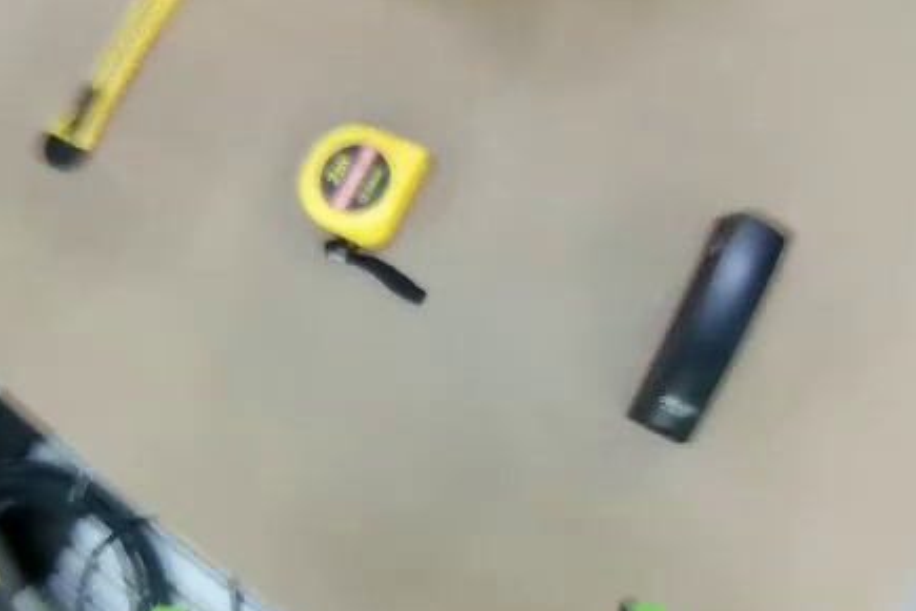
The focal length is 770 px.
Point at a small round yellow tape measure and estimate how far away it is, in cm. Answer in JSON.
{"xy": [361, 175], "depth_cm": 39.1}
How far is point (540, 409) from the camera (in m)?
0.390
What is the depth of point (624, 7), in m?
0.387
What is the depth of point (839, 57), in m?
0.362
